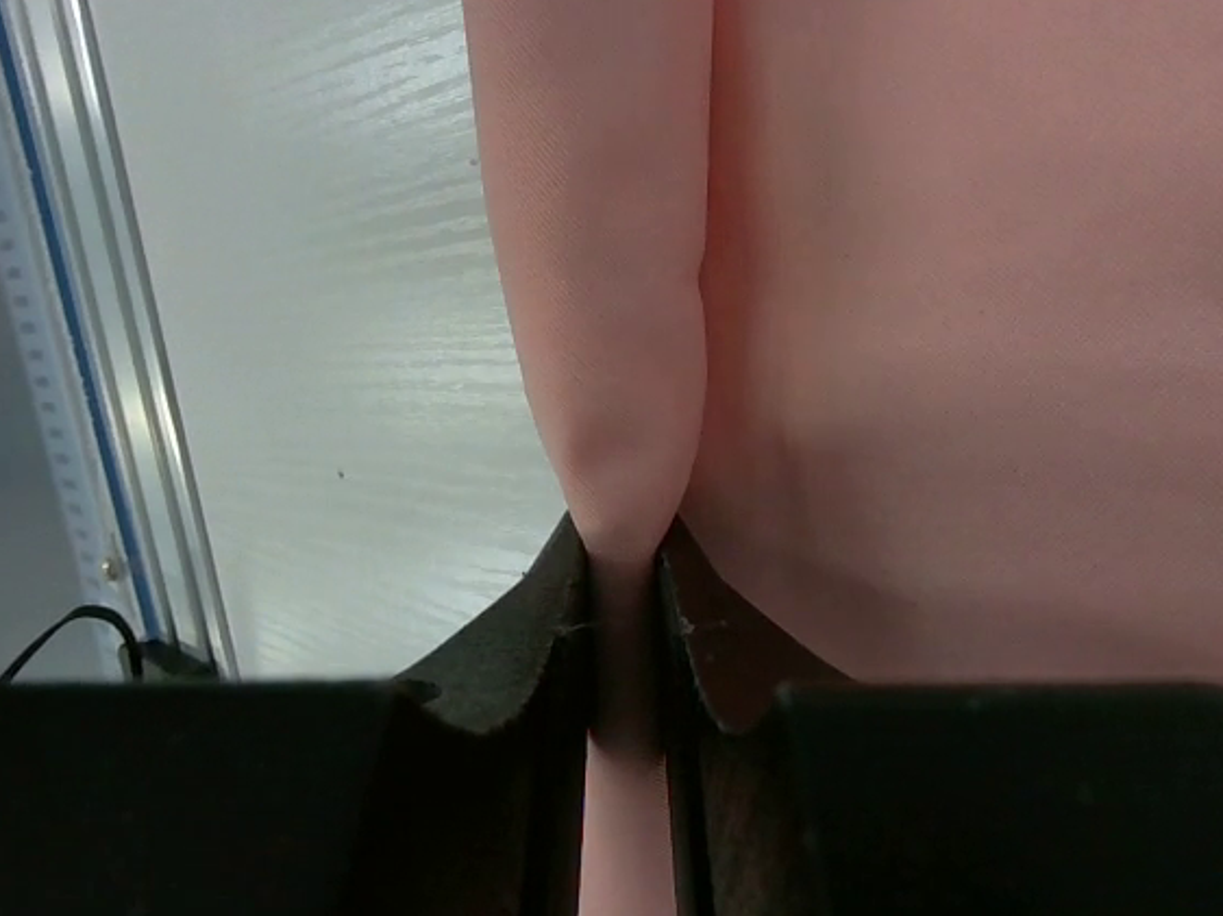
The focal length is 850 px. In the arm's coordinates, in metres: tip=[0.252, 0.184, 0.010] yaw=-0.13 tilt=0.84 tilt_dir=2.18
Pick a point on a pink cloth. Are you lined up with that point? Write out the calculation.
Pink cloth: pixel (910, 214)
Going straight down, the gripper lands at: (646, 527)
Offset right in the image: about 0.044 m
Offset up in the image: about 0.056 m
Image right, in the arm's axes = (cos(yaw), sin(yaw)) = (cos(-0.13), sin(-0.13)) = (0.992, -0.130)
Image up, in the arm's axes = (-sin(yaw), cos(yaw)) = (0.130, 0.992)
Move = offset right * image right + offset up * image up = 0.044 * (0.992, -0.130) + 0.056 * (0.130, 0.992) = (0.051, 0.050) m
Target = tip + move = (0.252, 0.184) + (0.051, 0.050) = (0.303, 0.234) m
Length of the move = sqrt(0.051^2 + 0.050^2) = 0.071 m
Lined up (within 0.02 m)? 0.071 >= 0.02, so no
